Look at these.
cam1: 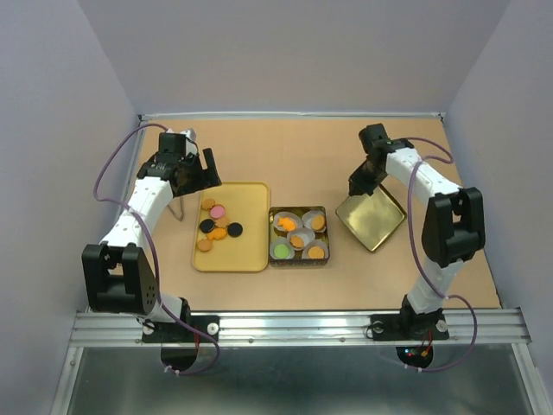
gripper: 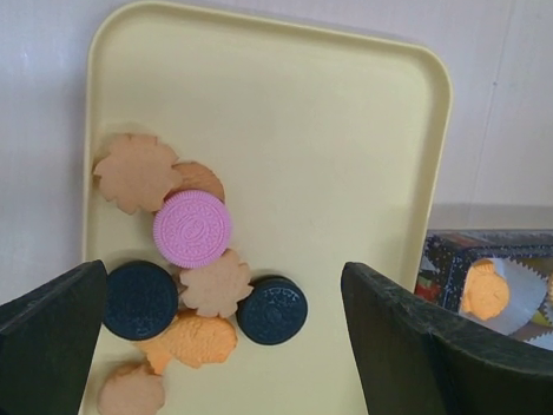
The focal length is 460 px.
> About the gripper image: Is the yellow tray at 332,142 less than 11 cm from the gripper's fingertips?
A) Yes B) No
B)
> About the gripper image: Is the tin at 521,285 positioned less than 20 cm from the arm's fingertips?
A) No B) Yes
A)
